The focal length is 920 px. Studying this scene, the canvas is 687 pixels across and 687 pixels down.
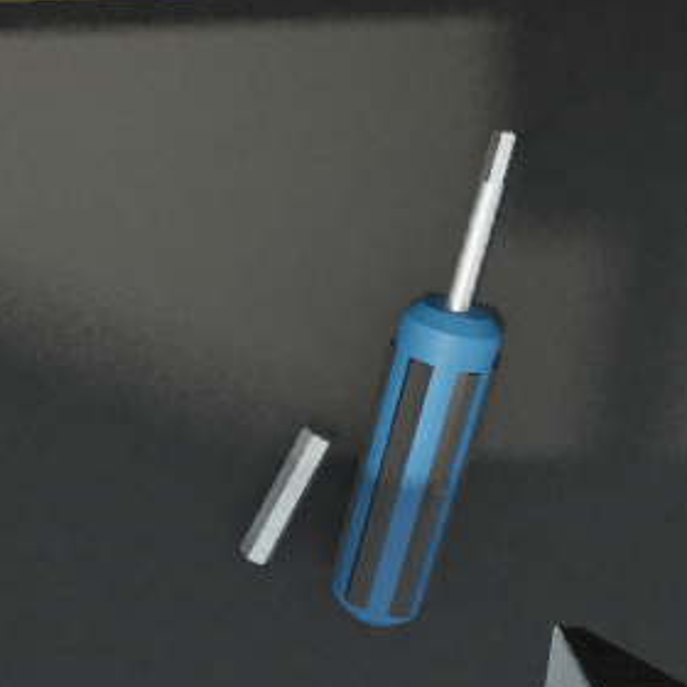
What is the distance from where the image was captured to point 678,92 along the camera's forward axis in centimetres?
19.3

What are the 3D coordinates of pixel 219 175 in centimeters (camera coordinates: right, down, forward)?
(-2.6, -3.5, 18.9)

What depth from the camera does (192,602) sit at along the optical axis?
0.726 ft

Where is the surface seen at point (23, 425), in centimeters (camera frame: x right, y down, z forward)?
(-7.3, 1.9, 20.3)

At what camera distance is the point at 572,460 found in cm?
21.7

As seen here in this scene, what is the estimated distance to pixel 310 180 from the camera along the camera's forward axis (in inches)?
7.53

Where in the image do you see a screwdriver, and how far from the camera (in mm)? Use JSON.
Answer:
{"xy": [423, 430], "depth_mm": 189}

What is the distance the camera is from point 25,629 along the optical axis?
0.22m

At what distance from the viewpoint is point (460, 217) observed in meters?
0.20

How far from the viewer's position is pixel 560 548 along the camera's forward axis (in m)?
0.22

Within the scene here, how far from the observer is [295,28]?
0.18 metres
